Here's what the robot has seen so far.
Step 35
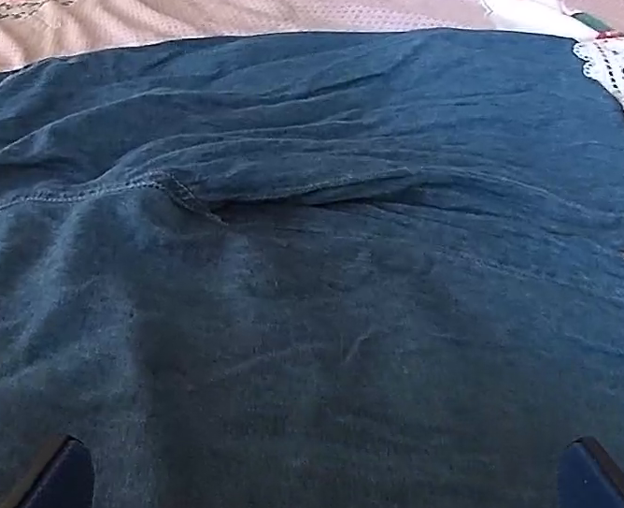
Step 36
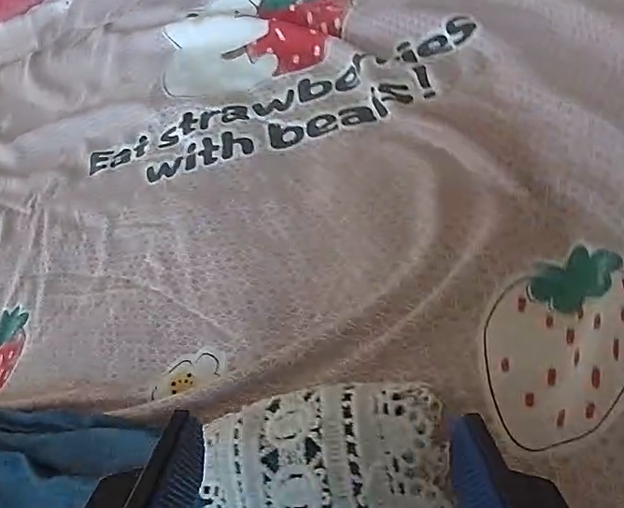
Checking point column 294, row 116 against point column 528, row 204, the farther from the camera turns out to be point column 294, row 116.
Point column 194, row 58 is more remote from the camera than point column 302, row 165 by 113 millimeters.
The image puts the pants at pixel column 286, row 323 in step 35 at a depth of 181 millimeters.
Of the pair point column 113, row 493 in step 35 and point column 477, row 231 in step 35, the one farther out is point column 477, row 231 in step 35.
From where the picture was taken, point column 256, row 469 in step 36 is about 140 millimeters away.
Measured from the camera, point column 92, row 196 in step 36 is 340 millimeters away.
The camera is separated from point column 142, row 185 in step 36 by 321 millimeters.
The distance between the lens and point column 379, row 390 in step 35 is 163 millimeters.
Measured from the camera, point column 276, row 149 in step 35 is 229 millimeters away.
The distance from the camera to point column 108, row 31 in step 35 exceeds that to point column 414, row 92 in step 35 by 98 millimeters.
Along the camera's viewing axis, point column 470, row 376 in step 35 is 166 millimeters out.
